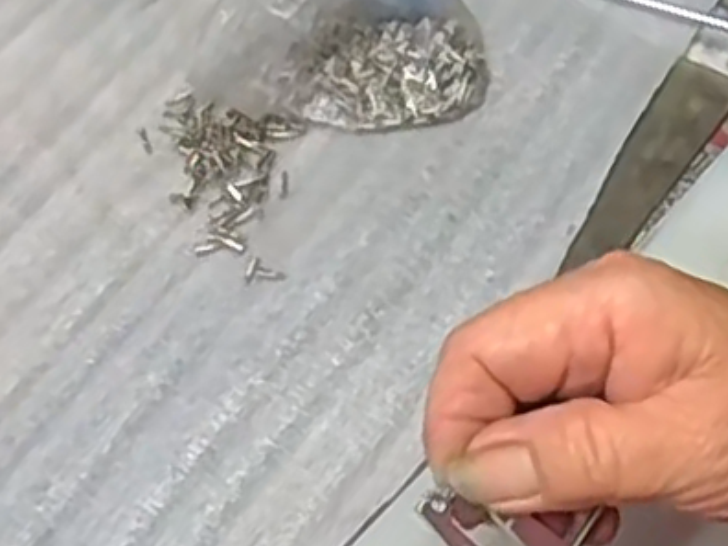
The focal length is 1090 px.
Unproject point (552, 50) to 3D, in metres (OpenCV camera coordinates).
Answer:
(0.072, -0.084, 0.414)

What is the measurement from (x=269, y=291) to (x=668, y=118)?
15.9 cm

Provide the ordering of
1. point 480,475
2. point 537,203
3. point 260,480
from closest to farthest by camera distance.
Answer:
point 480,475 → point 260,480 → point 537,203

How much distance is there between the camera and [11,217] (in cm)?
40.4

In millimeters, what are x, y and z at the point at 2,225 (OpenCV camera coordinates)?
(-128, -17, 403)

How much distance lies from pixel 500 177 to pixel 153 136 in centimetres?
13.0

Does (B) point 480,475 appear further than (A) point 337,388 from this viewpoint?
No

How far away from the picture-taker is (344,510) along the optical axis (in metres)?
0.334

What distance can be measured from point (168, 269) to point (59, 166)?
0.063 meters

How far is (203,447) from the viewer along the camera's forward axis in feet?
1.159

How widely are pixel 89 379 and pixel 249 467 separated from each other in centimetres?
6.4

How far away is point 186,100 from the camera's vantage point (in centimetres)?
42.1

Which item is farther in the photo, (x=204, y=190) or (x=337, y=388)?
(x=204, y=190)

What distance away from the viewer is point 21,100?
43.0 cm

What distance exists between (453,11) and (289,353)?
0.143m

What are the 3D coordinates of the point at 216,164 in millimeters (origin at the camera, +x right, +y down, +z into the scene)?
(-53, -39, 405)

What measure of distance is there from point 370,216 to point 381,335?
47 millimetres

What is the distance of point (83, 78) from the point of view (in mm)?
434

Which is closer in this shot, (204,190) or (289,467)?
(289,467)

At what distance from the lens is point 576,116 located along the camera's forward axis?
398 mm

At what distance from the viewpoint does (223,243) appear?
39.0 centimetres

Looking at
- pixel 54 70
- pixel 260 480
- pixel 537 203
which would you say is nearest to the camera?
pixel 260 480

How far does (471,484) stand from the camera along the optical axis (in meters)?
0.225
